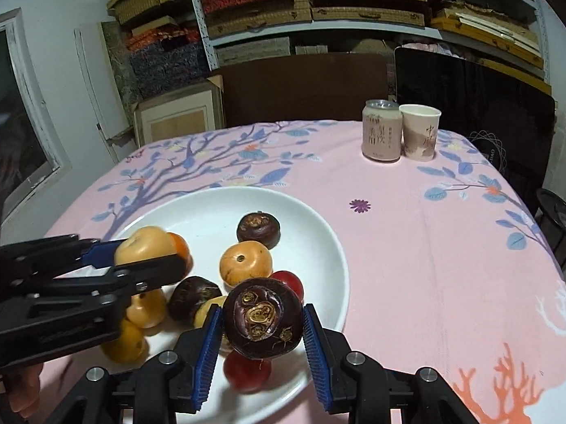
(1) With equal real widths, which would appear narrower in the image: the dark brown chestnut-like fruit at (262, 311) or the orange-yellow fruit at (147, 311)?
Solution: the orange-yellow fruit
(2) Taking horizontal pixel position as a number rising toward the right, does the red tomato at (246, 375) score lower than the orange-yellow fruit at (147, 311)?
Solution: no
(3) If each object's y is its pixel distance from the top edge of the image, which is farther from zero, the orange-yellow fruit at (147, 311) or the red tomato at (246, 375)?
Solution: the red tomato
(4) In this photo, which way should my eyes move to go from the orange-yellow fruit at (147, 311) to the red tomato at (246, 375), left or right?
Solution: right
